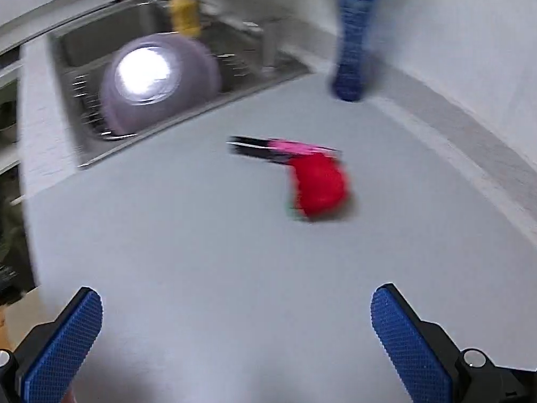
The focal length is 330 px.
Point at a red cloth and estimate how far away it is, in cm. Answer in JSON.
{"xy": [318, 176], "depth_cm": 30.9}
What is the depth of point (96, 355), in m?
0.257
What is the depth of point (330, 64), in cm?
52.8
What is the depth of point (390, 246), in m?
0.306
